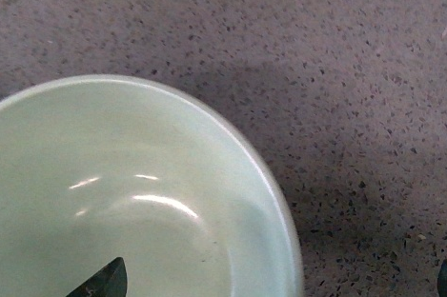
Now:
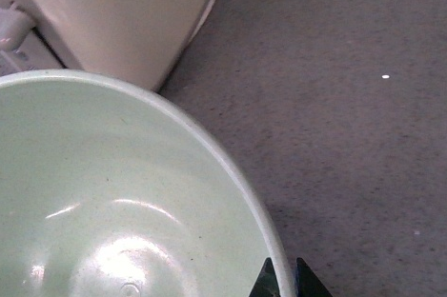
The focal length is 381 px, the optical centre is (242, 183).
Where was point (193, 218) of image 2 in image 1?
moved
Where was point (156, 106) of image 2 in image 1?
moved
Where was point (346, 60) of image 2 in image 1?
out of view
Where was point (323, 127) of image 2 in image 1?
out of view
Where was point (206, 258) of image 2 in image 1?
moved
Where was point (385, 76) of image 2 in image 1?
out of view
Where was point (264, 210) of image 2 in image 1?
moved
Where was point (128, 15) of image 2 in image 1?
out of view
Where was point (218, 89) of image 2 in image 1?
out of view
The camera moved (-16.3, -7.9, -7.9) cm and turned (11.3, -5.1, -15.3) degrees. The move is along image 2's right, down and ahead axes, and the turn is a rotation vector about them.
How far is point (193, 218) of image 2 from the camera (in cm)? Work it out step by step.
In image 1: it moved, so can't triangulate
Depth ≈ 13.4 cm
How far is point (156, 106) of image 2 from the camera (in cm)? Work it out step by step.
In image 1: it moved, so can't triangulate
Depth ≈ 8.3 cm
